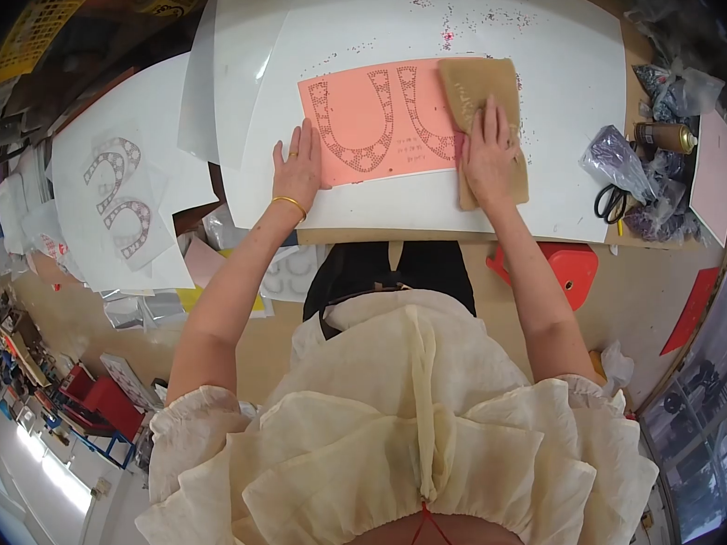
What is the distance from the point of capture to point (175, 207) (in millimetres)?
562

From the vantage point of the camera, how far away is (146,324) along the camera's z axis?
1.682m

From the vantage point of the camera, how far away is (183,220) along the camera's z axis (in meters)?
0.683

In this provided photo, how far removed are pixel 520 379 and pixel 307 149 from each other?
44.4 cm

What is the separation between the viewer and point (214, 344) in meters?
0.294

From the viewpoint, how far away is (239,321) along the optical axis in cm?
33.9

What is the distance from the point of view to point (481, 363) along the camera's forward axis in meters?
0.218

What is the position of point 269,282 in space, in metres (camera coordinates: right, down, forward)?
(-0.467, 0.047, 1.354)

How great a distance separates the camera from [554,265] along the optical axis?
0.882 m

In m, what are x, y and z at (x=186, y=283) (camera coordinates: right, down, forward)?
(-0.476, 0.026, 0.658)

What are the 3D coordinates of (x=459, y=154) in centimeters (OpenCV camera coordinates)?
(16.7, -20.7, 44.6)

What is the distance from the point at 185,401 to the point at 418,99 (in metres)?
0.541

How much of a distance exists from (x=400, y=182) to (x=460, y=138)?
0.450 feet

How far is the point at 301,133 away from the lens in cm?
44.8

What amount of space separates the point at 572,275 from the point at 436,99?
876 mm

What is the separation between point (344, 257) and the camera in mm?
530

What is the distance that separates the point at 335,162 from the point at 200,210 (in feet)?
1.546
